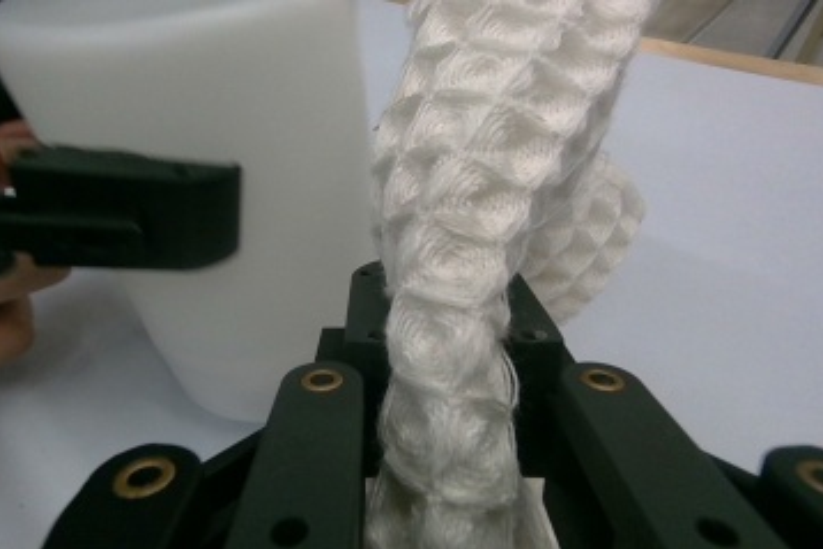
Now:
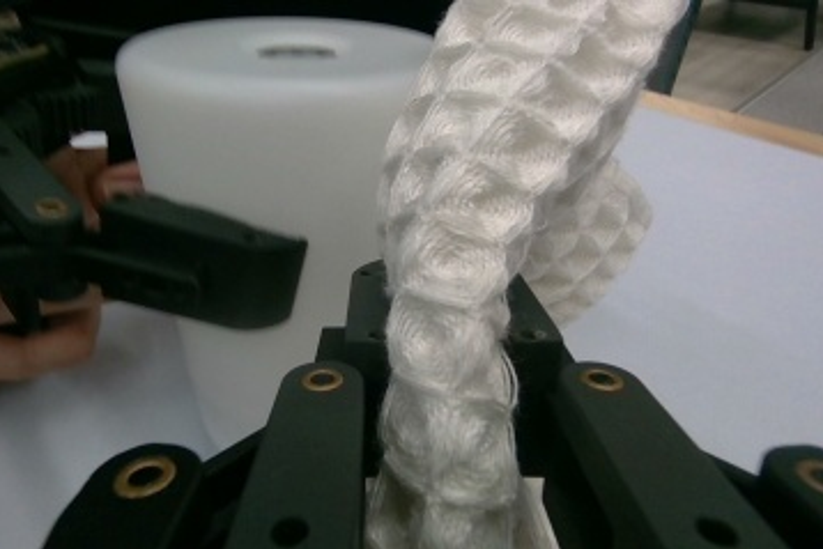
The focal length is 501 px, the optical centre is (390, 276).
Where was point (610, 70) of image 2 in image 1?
moved
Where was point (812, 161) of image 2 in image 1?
[757, 81]
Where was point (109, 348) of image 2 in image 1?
[55, 335]
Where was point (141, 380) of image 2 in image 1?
[94, 364]
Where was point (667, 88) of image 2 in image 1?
hidden
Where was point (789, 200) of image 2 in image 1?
[740, 120]
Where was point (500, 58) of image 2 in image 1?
moved
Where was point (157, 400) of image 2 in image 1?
[115, 383]
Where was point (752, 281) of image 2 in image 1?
[712, 199]
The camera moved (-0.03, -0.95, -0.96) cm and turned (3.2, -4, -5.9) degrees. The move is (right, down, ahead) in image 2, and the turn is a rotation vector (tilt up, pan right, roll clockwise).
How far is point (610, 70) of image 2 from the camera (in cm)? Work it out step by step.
In image 1: it moved, so can't triangulate
Estimated depth ≈ 7.3 cm
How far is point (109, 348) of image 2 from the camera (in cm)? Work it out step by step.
In image 1: (55, 335)
Lens distortion: small
Corrected for the turn = (55, 335) rotated by (-3.2, 4, 5.9) degrees = (96, 329)
Parallax in y = 329 - 348 = -19 px
Pixels from centre = 329 - 276 = 53 px
Depth = (focal length × move down - pixels from centre × move ahead) / parallax = (501 × (-0.95) - 53 × (-0.96)) / (-19) = (-475.95 - (-50.88)) / (-19) = -425.07 / (-19) = 22.4 cm
